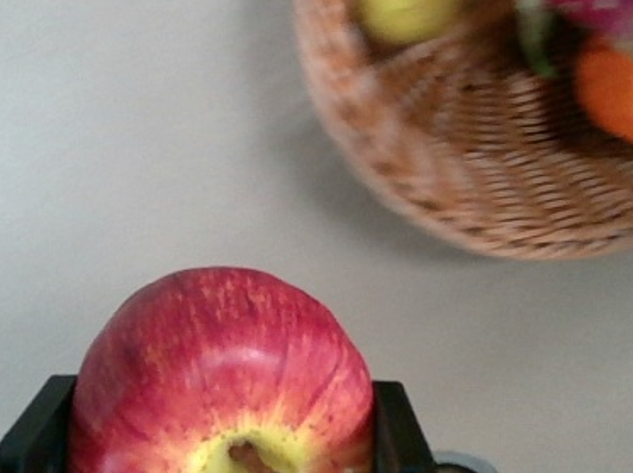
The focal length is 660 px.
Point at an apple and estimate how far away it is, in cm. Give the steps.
Pixel: (221, 438)
Edges: (72, 423), (370, 423)
Size in the image = 370 - 72 = 298 px
Real size ≈ 6.1 cm
Distance from the camera = focal length · real size / size in the image = 660 · 6.1 / 298 = 13.5 cm
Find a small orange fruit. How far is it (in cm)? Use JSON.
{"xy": [625, 97], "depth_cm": 28.9}
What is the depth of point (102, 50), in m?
0.331
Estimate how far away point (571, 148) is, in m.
0.341
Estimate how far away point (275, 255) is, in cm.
36.1
